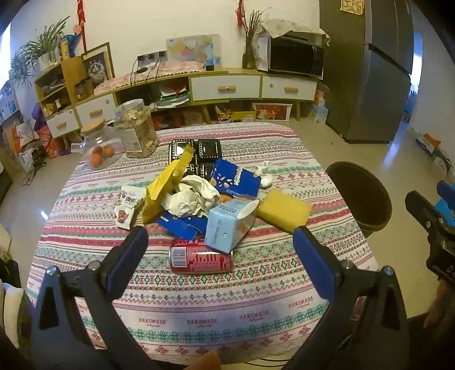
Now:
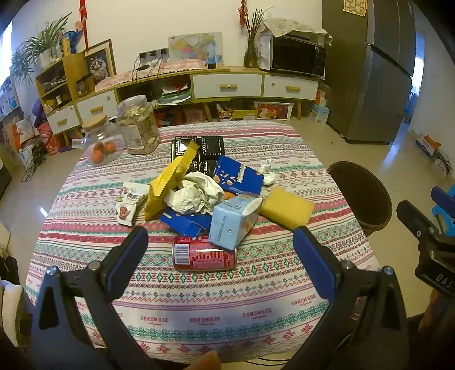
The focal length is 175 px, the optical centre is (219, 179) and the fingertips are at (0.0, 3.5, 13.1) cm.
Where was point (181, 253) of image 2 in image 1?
[178, 256]
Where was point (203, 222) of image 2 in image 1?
[200, 225]
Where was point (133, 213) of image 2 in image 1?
[131, 217]
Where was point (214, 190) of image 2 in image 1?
[210, 193]
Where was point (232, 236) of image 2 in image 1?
[227, 239]
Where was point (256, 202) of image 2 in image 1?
[253, 205]
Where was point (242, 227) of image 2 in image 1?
[238, 230]
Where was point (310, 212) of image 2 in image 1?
[308, 214]
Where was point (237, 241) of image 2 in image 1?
[232, 244]
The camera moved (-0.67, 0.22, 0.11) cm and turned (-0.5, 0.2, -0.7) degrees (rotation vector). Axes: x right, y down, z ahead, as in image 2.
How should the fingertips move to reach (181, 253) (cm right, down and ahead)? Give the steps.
Match in image 1: (178, 256)
Lens distortion: small
Without the rotation = (178, 256) rotated by (0.5, -0.2, 0.7) degrees = (177, 254)
Shift in x = 177 - 181 = -4 px, too small to triangulate
Depth ≈ 21.1 cm
Right of the camera ≈ -5.1 cm
Down from the camera ≈ 9.8 cm
From the fingertips = (right, down, depth) - fingertips = (-5.1, 9.8, 21.1) - (0.0, 3.5, 13.1) = (-5.1, 6.3, 8.0) cm
Between the fingers? no
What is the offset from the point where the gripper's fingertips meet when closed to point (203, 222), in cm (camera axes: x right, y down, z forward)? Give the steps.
Match in image 1: (200, 225)
Lens distortion: small
Without the rotation = (200, 225) rotated by (0.5, -0.2, 0.7) degrees = (199, 223)
Shift in x = 199 - 203 = -4 px, too small to triangulate
Depth ≈ 26.0 cm
Right of the camera ≈ -2.5 cm
Down from the camera ≈ 6.5 cm
From the fingertips = (right, down, depth) - fingertips = (-2.5, 6.5, 26.0) - (0.0, 3.5, 13.1) = (-2.5, 3.0, 12.9) cm
Between the fingers? no
